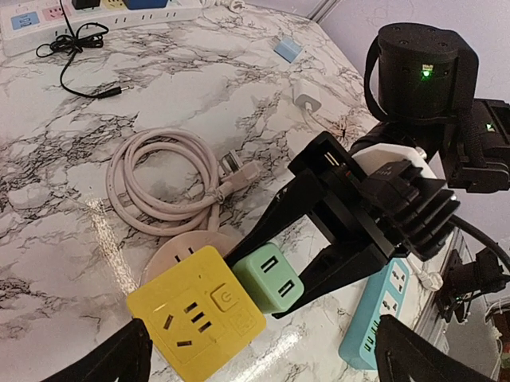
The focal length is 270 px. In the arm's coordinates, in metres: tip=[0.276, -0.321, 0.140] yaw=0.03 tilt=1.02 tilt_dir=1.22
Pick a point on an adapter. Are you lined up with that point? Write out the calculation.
Adapter: pixel (197, 312)
Going straight down, the gripper lands at: (218, 333)
Offset right in the image ~ -0.012 m
Offset up in the image ~ 0.010 m
Image right, in the arm's axes = (cos(yaw), sin(yaw)) = (cos(0.03), sin(0.03)) = (1.000, 0.030)
Image up, in the arm's axes = (-sin(yaw), cos(yaw)) = (-0.030, 1.000)
Move = offset right * image right + offset up * image up = -0.012 * (1.000, 0.030) + 0.010 * (-0.030, 1.000) = (-0.012, 0.010) m
Target = tip + move = (0.276, -0.321) + (-0.012, 0.010) = (0.264, -0.311) m
Length of the move = sqrt((-0.012)**2 + 0.010**2) = 0.016 m
Lined up (within 0.02 m)? 0.016 < 0.02, so yes
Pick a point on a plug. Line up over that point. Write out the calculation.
Plug: pixel (264, 272)
Going straight down, the gripper lands at: (218, 333)
Offset right in the image ~ 0.025 m
Offset up in the image ~ 0.035 m
Image right, in the arm's axes = (cos(yaw), sin(yaw)) = (cos(0.03), sin(0.03)) = (1.000, 0.030)
Image up, in the arm's axes = (-sin(yaw), cos(yaw)) = (-0.030, 1.000)
Move = offset right * image right + offset up * image up = 0.025 * (1.000, 0.030) + 0.035 * (-0.030, 1.000) = (0.024, 0.036) m
Target = tip + move = (0.276, -0.321) + (0.024, 0.036) = (0.300, -0.285) m
Length of the move = sqrt(0.024**2 + 0.036**2) = 0.043 m
Lined up to begin with (within 0.02 m)? 0.043 >= 0.02, so no
